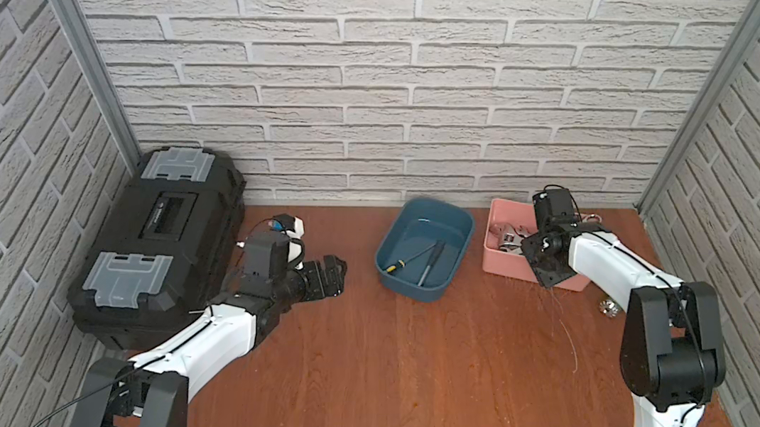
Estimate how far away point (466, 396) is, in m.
0.928
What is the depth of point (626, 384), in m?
0.617
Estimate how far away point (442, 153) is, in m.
1.162
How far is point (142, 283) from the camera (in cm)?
86.0
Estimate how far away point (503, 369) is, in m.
0.965
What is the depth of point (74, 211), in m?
0.940
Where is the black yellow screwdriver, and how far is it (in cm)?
(397, 264), 110.2 cm
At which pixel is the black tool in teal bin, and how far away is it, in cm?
(432, 247), 114.1 cm
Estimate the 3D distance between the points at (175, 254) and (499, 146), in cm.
71.5
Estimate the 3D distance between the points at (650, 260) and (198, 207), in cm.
96.3
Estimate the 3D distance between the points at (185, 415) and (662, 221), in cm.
115.1
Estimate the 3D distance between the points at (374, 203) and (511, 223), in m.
0.326
